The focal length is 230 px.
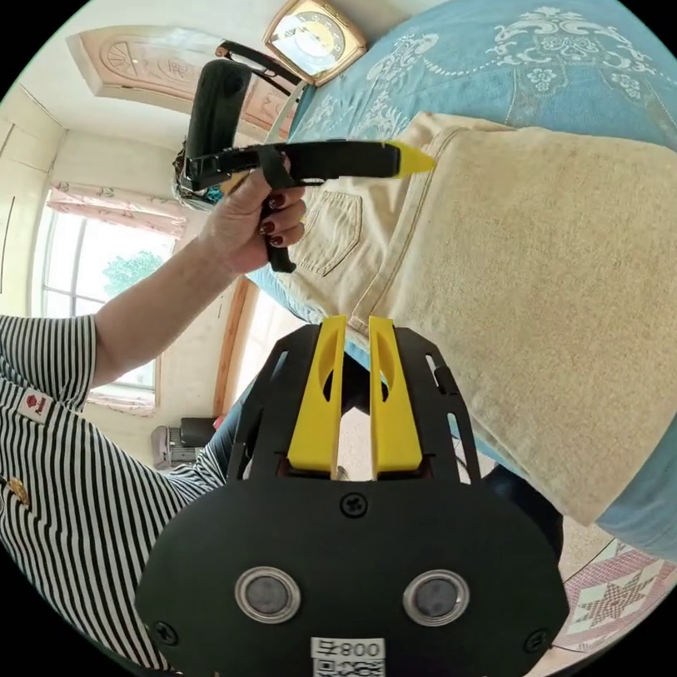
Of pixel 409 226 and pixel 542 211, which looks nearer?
pixel 542 211

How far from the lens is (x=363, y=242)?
0.894 ft

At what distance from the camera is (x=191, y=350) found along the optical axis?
282.2cm

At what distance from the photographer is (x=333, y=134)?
0.44 meters

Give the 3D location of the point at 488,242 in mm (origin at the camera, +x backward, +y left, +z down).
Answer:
(-147, -114, -73)

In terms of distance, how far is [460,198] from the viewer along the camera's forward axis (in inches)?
6.64

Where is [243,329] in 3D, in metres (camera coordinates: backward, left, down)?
(-2.864, 1.217, -0.110)

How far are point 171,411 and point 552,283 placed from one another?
405.0 cm

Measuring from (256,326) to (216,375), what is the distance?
1.32 meters

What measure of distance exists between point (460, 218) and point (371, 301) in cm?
11.8

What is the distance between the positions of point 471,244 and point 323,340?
0.483 feet

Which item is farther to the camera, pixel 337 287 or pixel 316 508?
pixel 337 287

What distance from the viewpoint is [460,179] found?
168 mm

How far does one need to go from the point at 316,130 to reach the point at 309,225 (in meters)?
0.46

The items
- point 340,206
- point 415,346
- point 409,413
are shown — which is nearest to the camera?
point 409,413

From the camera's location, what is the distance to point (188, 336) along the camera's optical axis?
2.71 meters

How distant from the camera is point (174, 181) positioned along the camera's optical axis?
1.52 metres

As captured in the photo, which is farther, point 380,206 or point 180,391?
point 180,391

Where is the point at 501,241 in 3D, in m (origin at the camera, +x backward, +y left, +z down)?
(-0.137, -0.120, -0.071)

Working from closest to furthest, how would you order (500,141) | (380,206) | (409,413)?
1. (409,413)
2. (500,141)
3. (380,206)

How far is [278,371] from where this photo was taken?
88mm

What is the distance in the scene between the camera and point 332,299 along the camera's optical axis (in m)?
0.28

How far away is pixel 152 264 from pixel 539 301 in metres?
3.38
